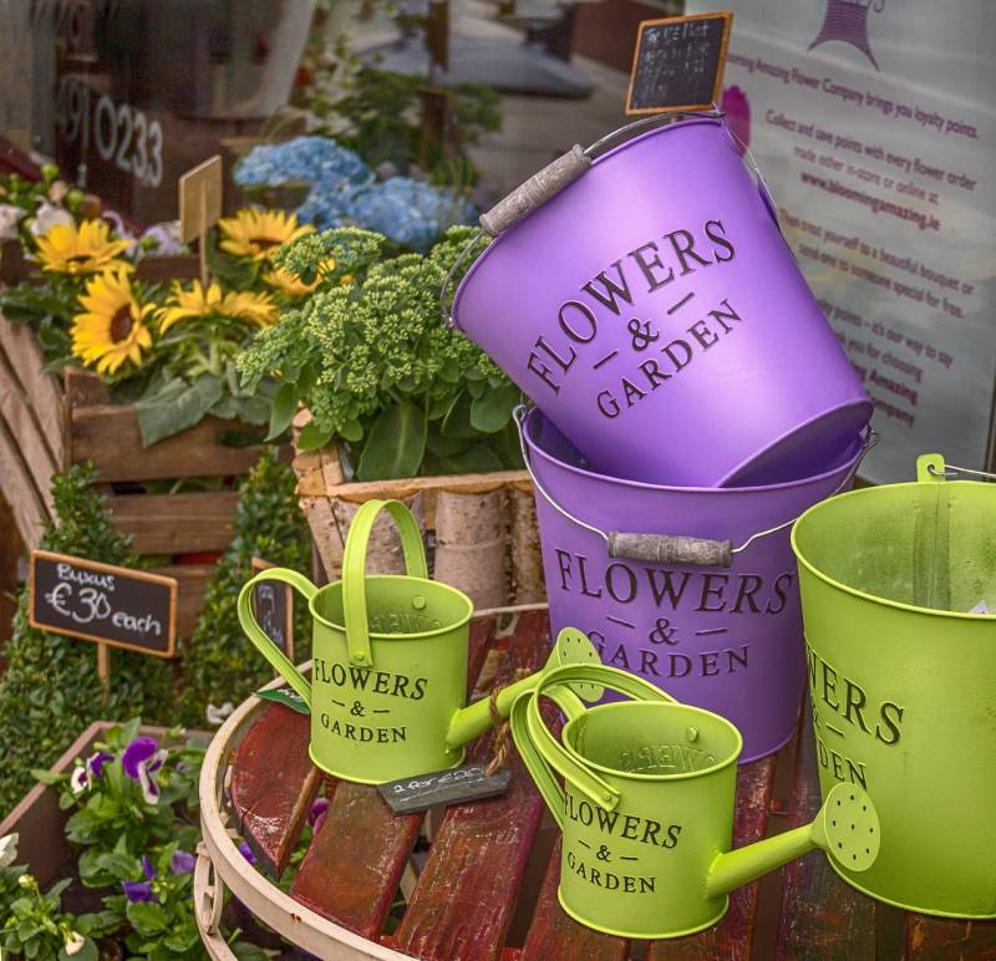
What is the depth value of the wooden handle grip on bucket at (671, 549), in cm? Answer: That's 168.9 centimetres.
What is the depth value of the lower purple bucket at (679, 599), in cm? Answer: That's 173.9 centimetres.
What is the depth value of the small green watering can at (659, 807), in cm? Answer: That's 154.4 centimetres.
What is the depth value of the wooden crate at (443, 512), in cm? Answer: That's 211.2 centimetres.
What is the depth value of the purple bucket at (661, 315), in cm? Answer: That's 173.1 centimetres.
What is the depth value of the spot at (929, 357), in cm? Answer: That's 232.6 centimetres.
